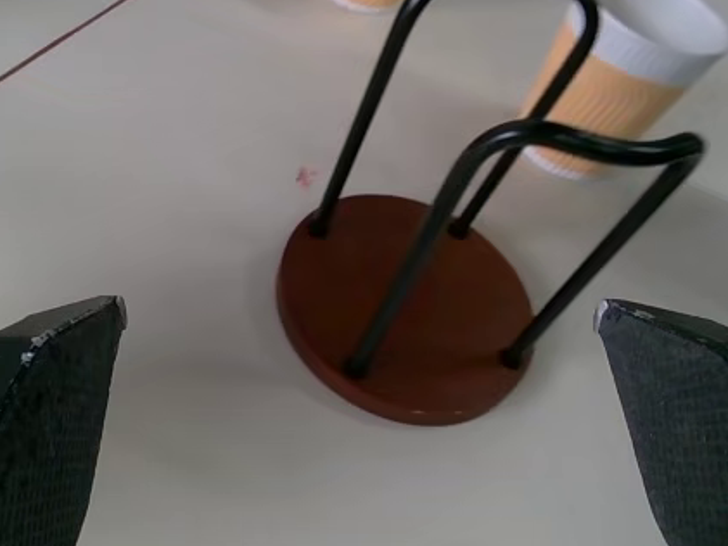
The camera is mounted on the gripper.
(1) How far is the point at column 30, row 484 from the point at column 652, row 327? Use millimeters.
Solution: approximately 79 millimeters
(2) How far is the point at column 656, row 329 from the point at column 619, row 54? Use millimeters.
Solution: approximately 251 millimeters
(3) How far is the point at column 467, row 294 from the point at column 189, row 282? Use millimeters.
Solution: approximately 111 millimeters
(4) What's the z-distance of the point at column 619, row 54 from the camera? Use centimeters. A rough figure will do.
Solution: approximately 31 centimeters
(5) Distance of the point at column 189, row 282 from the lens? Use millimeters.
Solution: approximately 254 millimeters
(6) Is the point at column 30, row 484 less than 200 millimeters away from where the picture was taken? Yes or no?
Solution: yes
